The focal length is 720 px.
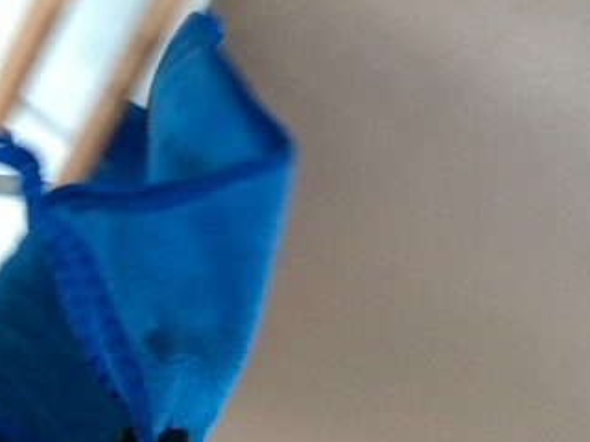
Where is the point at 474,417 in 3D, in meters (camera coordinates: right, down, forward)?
(0.137, 0.152, 0.575)

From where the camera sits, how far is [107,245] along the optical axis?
0.172 metres

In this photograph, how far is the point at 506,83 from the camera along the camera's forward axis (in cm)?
45.4

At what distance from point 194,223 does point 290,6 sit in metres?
0.244

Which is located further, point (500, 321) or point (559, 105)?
point (500, 321)

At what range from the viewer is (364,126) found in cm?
44.4

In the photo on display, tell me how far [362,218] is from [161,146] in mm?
241

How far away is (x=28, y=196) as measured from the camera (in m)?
0.183

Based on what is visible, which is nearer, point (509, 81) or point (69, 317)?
point (69, 317)

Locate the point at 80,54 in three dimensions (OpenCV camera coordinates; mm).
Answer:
(-117, -91, 380)

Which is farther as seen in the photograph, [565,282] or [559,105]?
[565,282]

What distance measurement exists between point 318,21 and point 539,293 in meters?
0.260

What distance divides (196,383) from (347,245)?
324mm

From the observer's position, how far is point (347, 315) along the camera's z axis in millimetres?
505

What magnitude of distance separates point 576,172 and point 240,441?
30.0 cm

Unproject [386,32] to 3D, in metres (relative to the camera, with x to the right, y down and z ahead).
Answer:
(0.051, -0.108, 0.422)

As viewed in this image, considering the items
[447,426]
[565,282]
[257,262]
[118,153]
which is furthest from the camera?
[447,426]

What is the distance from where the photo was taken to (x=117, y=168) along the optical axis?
1.038 ft

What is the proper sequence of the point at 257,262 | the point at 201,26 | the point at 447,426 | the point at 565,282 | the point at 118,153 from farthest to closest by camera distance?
the point at 447,426 → the point at 565,282 → the point at 201,26 → the point at 118,153 → the point at 257,262

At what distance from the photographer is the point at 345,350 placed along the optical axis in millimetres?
518

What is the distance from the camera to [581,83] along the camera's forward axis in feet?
1.528

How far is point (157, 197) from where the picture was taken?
0.190m

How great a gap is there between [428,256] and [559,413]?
19.7 cm
